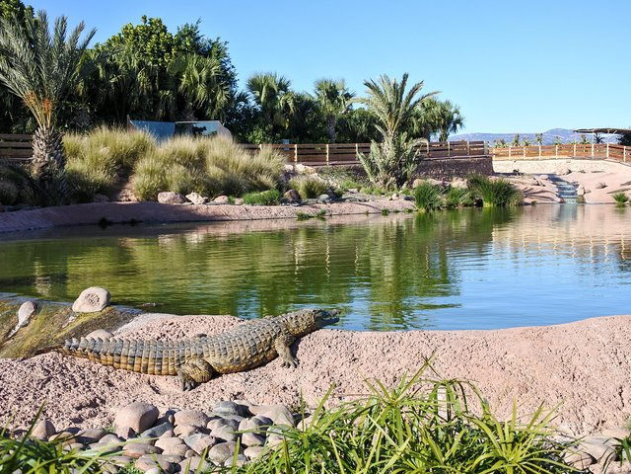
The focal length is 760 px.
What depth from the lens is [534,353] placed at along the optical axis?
584cm

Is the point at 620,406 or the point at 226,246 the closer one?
the point at 620,406

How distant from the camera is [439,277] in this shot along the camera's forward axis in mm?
10839

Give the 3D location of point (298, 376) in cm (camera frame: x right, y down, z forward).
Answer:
(-14, 111, 603)

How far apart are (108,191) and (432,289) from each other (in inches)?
684

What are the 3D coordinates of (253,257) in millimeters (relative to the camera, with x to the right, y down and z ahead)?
(-1081, 355, 13357)

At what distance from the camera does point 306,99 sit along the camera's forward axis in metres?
43.4

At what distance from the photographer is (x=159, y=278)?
10949 millimetres

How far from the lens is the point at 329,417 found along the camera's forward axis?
273cm

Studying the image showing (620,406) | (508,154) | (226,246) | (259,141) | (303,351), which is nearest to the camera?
(620,406)

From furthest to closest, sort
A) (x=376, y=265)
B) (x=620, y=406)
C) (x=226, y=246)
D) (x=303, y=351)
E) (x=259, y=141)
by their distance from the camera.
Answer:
(x=259, y=141)
(x=226, y=246)
(x=376, y=265)
(x=303, y=351)
(x=620, y=406)

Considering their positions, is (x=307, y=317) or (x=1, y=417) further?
(x=307, y=317)

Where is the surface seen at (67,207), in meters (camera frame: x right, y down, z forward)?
(-6.81, -0.80, 20.96)

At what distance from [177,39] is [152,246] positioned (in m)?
30.0

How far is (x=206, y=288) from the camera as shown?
1010 cm

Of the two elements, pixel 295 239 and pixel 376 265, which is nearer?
pixel 376 265

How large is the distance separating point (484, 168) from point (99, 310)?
3725cm

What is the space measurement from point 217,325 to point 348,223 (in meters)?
14.0

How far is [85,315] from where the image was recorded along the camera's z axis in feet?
25.9

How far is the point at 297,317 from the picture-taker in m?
6.62

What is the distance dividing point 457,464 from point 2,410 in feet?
13.1

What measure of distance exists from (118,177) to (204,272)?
15.6 m

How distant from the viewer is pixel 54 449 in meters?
2.44
